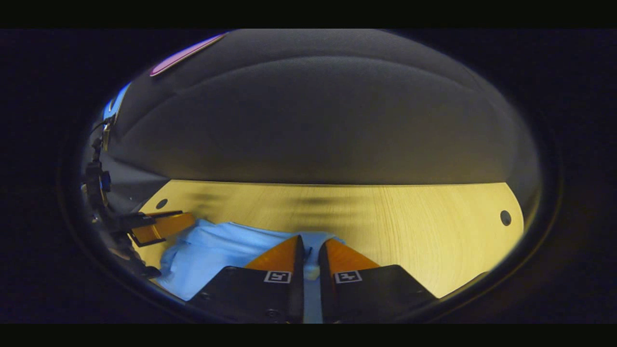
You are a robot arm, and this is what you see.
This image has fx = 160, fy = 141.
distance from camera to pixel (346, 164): 25.6 centimeters.
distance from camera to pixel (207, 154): 28.1 centimeters.
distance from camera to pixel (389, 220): 21.4 centimeters.
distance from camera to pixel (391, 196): 25.9 centimeters.
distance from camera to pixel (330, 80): 14.1 centimeters.
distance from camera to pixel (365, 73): 12.6 centimeters.
